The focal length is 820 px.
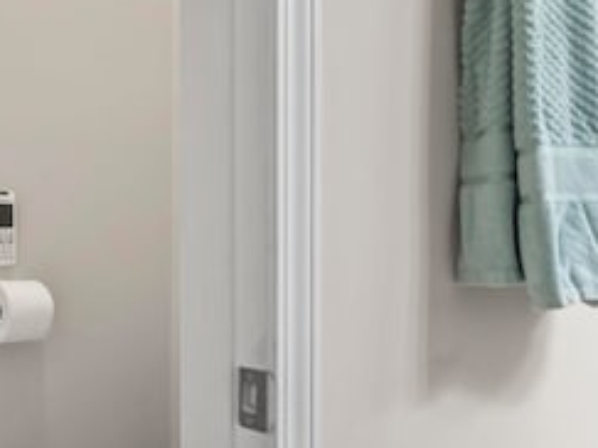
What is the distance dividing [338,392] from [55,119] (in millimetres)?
1211

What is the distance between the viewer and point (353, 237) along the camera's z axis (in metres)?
0.88

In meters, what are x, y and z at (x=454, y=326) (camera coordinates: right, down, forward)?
(0.18, 0.13, 1.05)

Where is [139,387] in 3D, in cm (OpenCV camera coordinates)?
(-41, 41, 202)

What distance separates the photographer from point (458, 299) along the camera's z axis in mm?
1058

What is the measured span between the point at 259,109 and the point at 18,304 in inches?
41.0

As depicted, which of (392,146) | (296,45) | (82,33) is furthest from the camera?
(82,33)

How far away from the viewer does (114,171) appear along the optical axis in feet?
6.41

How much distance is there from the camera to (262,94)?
31.3 inches

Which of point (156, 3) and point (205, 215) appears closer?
point (205, 215)

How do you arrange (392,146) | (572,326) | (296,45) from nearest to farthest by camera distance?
1. (296,45)
2. (392,146)
3. (572,326)

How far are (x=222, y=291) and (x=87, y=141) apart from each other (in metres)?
1.18

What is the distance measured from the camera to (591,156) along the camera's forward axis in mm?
1061

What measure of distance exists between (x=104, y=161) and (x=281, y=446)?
1.28 metres

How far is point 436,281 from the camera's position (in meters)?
1.02

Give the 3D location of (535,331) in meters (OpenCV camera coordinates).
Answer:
(0.32, 0.15, 1.21)

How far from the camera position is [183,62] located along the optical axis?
33.3 inches

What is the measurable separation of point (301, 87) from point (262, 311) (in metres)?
0.22

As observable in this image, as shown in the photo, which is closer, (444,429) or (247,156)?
(247,156)

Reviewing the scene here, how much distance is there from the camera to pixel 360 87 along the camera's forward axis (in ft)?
2.94

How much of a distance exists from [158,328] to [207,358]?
1265 mm

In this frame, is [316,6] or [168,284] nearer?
[316,6]

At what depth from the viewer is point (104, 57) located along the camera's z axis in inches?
76.2
